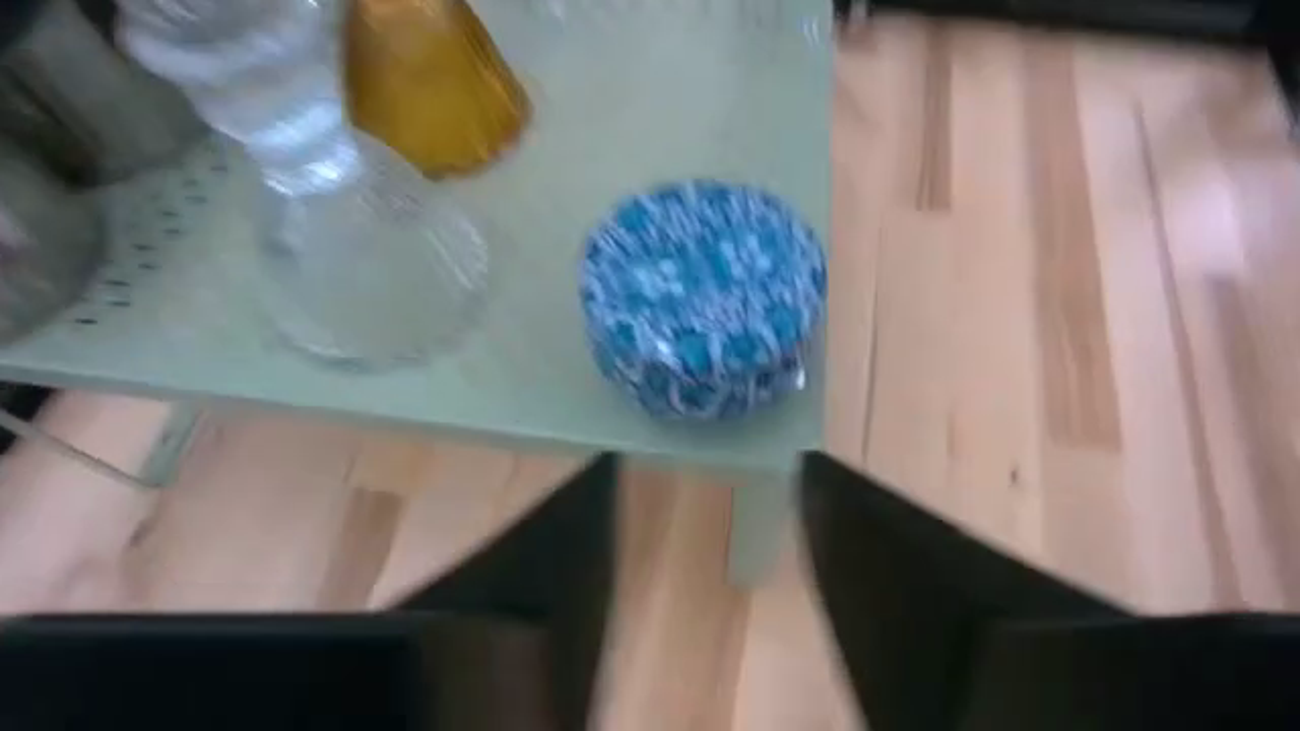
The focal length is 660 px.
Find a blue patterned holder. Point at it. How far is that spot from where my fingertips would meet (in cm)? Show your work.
Where the fingertips would meet: at (715, 488), depth ≈ 11.0 cm
Blue patterned holder: at (705, 256), depth ≈ 17.9 cm
Forward = object depth - fingertip depth = 17.9 - 11.0 = 6.9 cm
Right of the fingertips ≈ 0.4 cm
Down from the fingertips ≈ -5.1 cm
Total distance = √(forward² + right² + down²) = √(6.9² + 0.4² + (-5.1)²) = 8.6 cm
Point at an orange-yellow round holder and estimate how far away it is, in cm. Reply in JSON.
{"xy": [435, 92], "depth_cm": 23.1}
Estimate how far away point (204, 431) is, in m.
0.358
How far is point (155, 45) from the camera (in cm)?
13.9
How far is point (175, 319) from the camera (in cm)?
20.4
